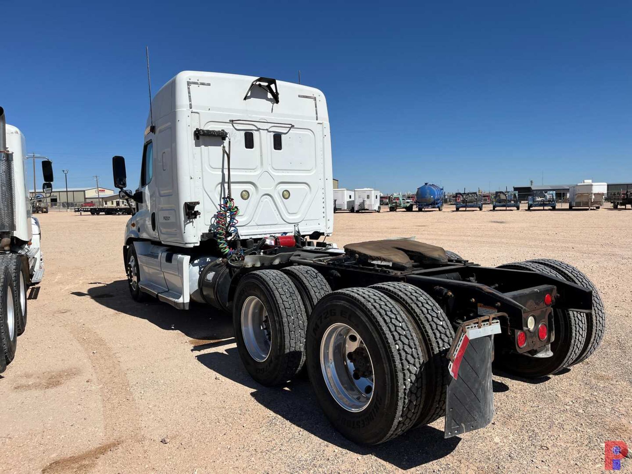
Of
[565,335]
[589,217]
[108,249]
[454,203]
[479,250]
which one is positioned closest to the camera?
[565,335]

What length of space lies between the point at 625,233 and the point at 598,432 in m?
17.4

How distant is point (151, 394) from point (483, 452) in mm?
2812

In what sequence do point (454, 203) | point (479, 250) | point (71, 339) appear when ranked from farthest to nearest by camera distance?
point (454, 203) > point (479, 250) > point (71, 339)

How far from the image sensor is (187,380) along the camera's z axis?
14.4ft

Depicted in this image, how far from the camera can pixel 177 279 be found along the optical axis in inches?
246

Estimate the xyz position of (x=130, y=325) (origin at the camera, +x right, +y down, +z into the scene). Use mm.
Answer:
(-2669, 1269, 6465)

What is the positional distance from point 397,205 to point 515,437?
52732mm

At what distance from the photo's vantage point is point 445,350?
281 cm

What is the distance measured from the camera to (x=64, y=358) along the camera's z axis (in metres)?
5.08

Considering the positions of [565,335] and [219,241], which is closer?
[565,335]

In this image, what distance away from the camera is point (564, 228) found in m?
20.4

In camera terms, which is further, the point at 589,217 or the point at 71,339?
the point at 589,217

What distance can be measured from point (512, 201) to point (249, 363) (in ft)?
155

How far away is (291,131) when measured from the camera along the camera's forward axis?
21.8 feet

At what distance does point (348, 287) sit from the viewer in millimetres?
4156

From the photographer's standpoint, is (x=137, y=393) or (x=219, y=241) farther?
(x=219, y=241)

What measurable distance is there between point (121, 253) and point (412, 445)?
14.2 m

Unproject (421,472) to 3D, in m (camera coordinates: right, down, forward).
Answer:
(0.66, 1.47, 2.80)

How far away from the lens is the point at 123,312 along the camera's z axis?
23.8 feet

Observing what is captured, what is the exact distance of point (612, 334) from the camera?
17.2ft

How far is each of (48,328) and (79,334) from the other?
655mm

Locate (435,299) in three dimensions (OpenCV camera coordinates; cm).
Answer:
(90, 47, 340)
